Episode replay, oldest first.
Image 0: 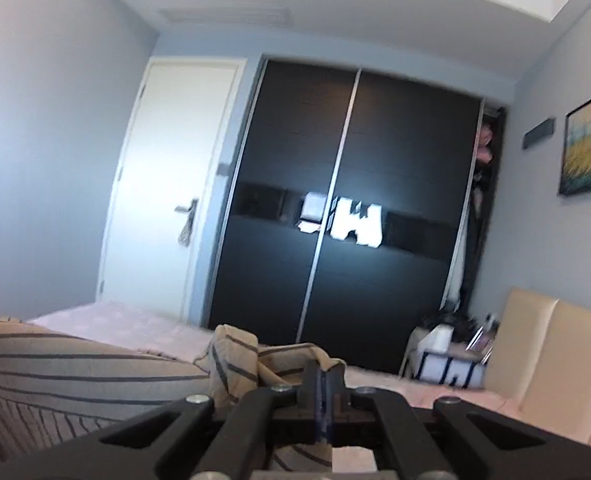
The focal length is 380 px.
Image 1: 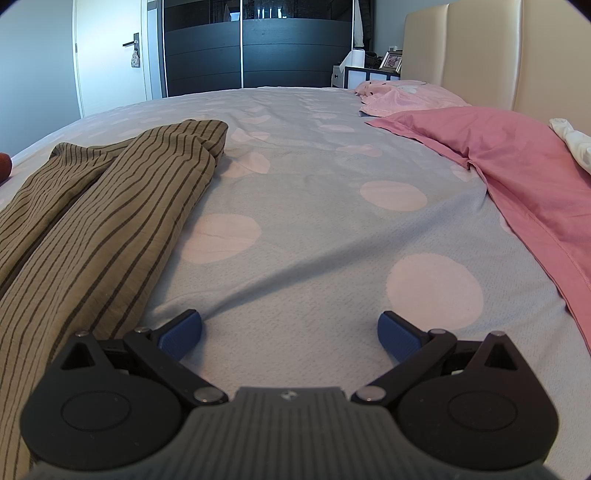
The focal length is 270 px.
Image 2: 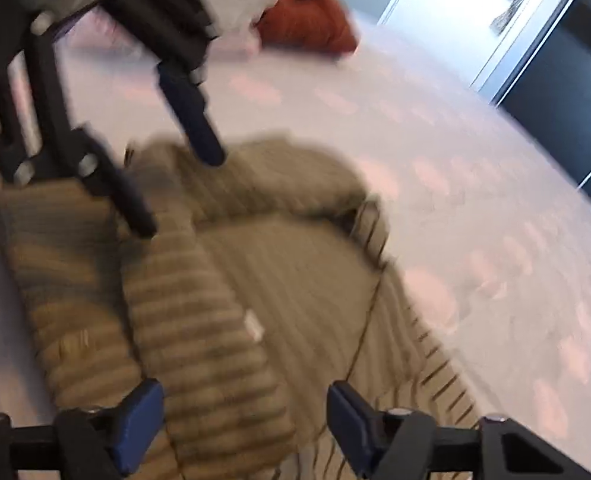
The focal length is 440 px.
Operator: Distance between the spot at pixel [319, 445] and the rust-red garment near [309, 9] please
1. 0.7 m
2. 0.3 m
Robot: 1
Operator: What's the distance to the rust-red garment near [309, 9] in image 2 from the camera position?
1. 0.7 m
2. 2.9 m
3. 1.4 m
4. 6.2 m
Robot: 1
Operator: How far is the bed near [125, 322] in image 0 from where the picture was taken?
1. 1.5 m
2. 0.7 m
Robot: 1
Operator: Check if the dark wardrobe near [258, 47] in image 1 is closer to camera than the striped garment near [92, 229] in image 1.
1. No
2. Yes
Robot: 1
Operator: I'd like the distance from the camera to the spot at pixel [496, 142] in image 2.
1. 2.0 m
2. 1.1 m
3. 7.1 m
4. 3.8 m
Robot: 2
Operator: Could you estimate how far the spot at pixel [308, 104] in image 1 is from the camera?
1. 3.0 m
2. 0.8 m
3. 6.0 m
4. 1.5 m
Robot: 2
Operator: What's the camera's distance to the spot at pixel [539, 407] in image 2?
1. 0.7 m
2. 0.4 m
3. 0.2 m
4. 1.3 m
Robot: 2
